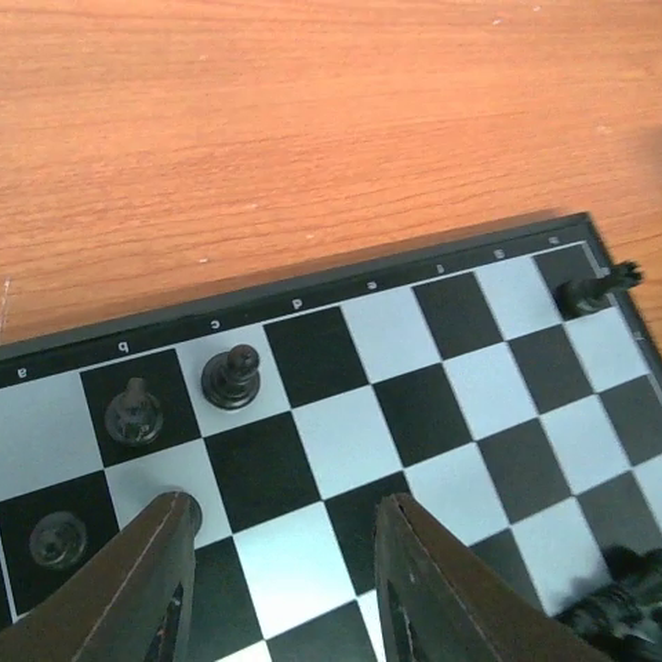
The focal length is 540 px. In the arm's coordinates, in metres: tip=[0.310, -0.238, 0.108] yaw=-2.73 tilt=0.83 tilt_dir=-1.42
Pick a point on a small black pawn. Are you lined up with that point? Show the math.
Small black pawn: pixel (578, 297)
Where the gripper would land if it went straight down: (217, 532)
Offset right in the picture ≈ 0.149 m
Offset up in the picture ≈ 0.092 m
Picture right, in the arm's axes = (cos(yaw), sin(yaw)) = (cos(-2.73), sin(-2.73)) = (-0.916, -0.400)
Picture up, in the arm's axes = (-sin(yaw), cos(yaw)) = (0.400, -0.916)
Move = offset right × picture right + offset up × picture up = 0.149 × (-0.916, -0.400) + 0.092 × (0.400, -0.916) = (-0.100, -0.144) m
Target = tip + move = (0.310, -0.238) + (-0.100, -0.144) = (0.210, -0.382) m
Distance to move = √((-0.100)² + (-0.144)²) = 0.175 m
Lined up (within 0.02 m)? 0.175 ≥ 0.02, so no
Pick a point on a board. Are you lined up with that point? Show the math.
Board: pixel (428, 373)
Where the gripper would land if it went straight down: (217, 532)
Offset right in the picture ≈ 0.078 m
Offset up in the picture ≈ 0.056 m
Picture right, in the arm's axes = (cos(yaw), sin(yaw)) = (cos(-2.73), sin(-2.73)) = (-0.916, -0.400)
Picture up, in the arm's axes = (-sin(yaw), cos(yaw)) = (0.400, -0.916)
Move = offset right × picture right + offset up × picture up = 0.078 × (-0.916, -0.400) + 0.056 × (0.400, -0.916) = (-0.049, -0.082) m
Target = tip + move = (0.310, -0.238) + (-0.049, -0.082) = (0.261, -0.320) m
Distance to move = √((-0.049)² + (-0.082)²) = 0.096 m
Lined up (within 0.02 m)? 0.096 ≥ 0.02, so no
